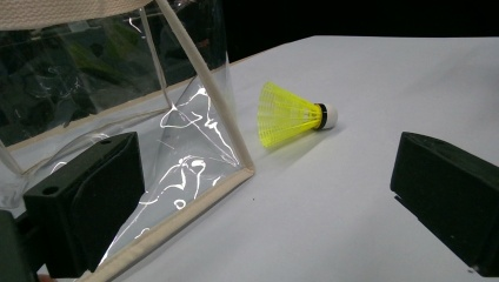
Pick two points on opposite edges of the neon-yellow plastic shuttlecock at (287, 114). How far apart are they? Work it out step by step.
Physical span: about 8.3 cm
Opposite edges: (258, 114), (337, 114)
Apparent span = 337 - 258 = 79 px
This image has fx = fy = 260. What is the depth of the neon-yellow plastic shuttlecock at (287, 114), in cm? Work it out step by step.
Distance from the camera = focal length * physical span / apparent span = 260 * 8.3 / 79 = 27.3 cm
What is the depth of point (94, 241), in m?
0.066
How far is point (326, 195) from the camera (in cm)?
19.3
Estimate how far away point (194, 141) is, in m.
0.294
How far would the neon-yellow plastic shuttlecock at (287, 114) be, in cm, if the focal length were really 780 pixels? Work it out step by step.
Distance from the camera = focal length * physical span / apparent span = 780 * 8.3 / 79 = 81.9 cm
